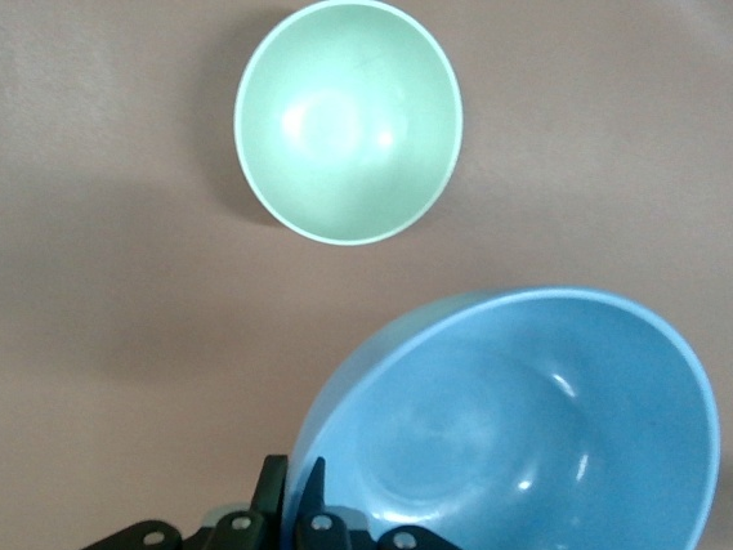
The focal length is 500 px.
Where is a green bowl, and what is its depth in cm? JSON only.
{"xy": [351, 121], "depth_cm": 33.3}
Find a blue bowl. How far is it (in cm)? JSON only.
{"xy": [536, 425], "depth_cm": 18.8}
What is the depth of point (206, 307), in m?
0.361
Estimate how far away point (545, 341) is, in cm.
17.0
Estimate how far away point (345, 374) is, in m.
0.138
